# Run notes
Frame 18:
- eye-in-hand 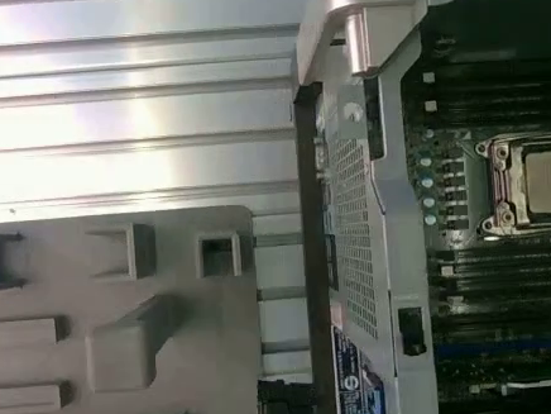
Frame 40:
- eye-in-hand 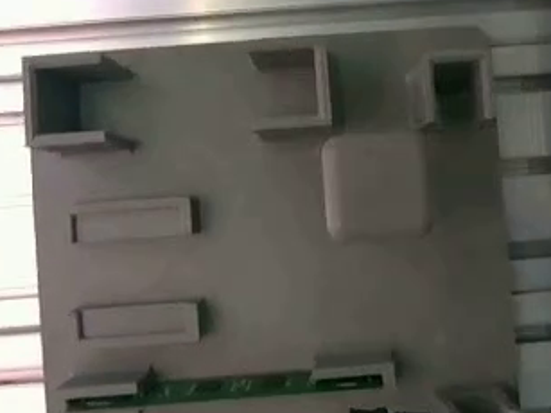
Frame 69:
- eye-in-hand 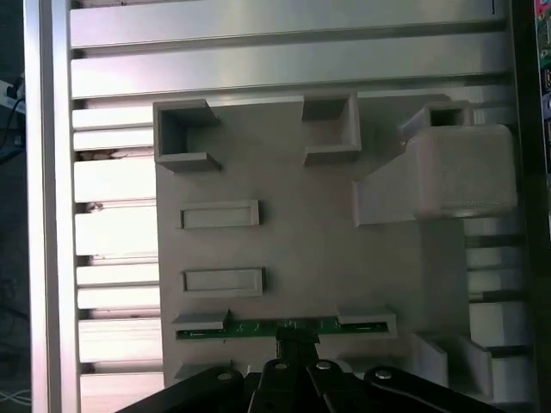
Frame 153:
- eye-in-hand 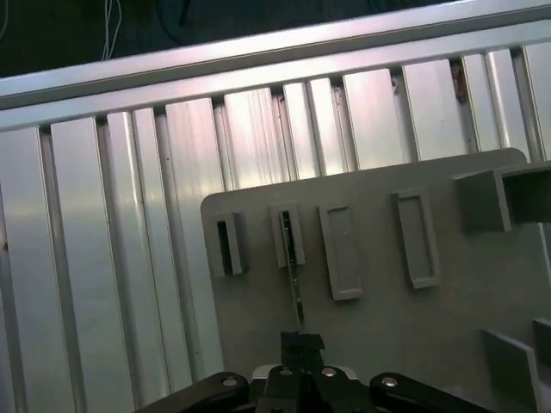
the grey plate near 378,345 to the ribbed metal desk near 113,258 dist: 178mm
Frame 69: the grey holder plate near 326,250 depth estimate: 240mm
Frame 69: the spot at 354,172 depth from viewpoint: 241mm
